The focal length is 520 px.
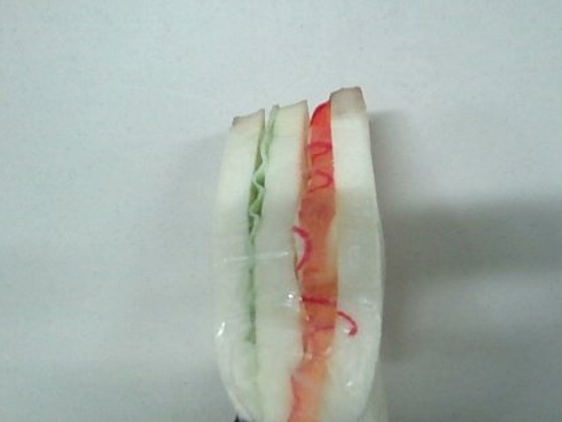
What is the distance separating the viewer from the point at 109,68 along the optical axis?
0.224 m

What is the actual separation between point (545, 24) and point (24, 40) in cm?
20.8

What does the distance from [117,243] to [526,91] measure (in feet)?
0.600

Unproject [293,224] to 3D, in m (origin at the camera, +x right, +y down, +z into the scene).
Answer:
(0.004, 0.004, 0.144)

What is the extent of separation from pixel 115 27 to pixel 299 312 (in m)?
0.151

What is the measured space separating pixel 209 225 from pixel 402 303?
0.089 meters

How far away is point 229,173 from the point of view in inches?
6.21

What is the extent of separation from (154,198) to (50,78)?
64 mm

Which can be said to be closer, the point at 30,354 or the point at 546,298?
the point at 546,298

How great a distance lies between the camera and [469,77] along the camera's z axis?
0.200m

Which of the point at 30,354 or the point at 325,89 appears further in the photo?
the point at 30,354

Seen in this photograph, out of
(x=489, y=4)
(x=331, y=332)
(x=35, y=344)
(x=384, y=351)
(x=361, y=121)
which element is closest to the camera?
(x=331, y=332)

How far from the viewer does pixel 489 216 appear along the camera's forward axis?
206mm

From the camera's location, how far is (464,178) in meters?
0.206

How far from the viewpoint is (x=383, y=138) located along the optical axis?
0.684ft

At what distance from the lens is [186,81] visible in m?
0.220

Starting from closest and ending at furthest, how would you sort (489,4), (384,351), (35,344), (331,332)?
(331,332), (489,4), (384,351), (35,344)

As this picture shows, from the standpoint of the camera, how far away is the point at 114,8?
0.220m

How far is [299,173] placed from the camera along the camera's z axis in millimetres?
154

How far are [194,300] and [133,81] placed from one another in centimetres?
9.6

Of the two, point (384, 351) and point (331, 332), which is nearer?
point (331, 332)

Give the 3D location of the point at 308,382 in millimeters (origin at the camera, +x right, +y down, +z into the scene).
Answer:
(7, 41, 123)

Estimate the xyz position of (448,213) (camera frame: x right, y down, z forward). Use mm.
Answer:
(69, 1, 208)
